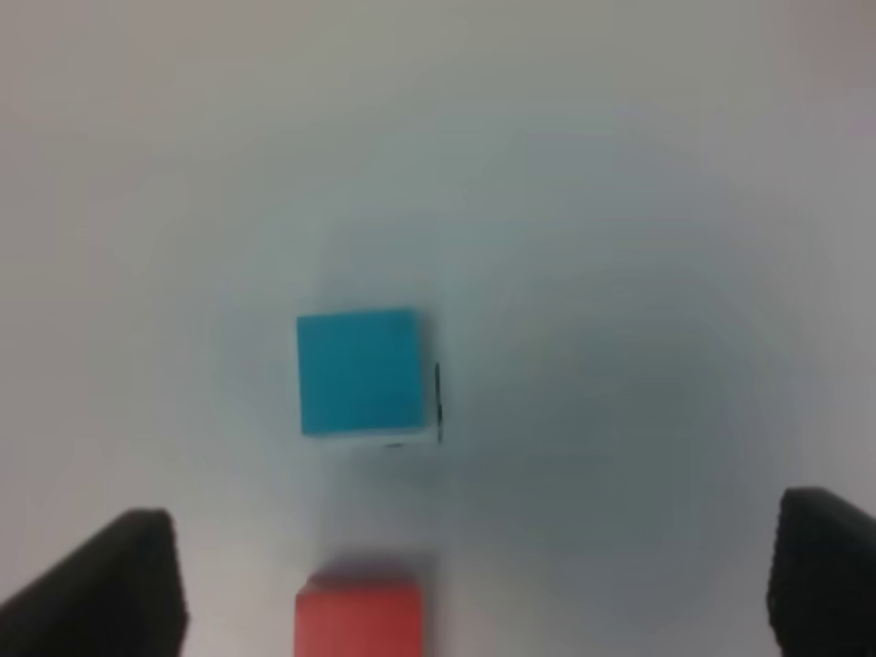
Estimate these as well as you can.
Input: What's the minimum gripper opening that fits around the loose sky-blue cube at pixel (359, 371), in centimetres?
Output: 4.1
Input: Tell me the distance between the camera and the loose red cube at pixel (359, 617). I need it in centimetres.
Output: 25.7
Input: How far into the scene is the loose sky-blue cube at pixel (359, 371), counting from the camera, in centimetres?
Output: 27.1
